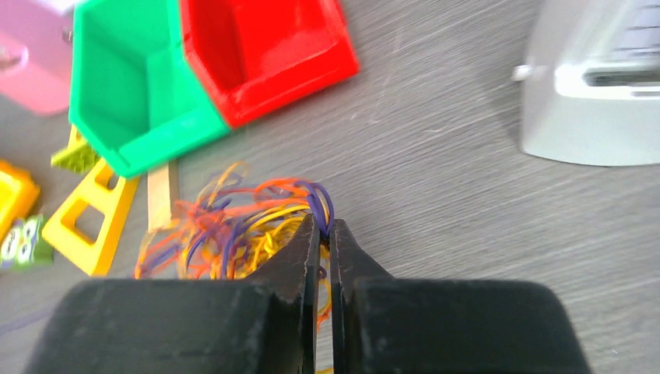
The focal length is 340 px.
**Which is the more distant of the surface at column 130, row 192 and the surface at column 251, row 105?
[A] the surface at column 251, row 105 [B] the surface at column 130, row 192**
B

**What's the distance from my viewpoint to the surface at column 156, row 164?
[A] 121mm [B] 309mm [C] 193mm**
B

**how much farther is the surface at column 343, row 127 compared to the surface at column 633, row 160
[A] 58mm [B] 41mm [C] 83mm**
C

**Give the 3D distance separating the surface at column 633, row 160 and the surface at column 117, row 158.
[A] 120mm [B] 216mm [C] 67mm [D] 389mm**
D

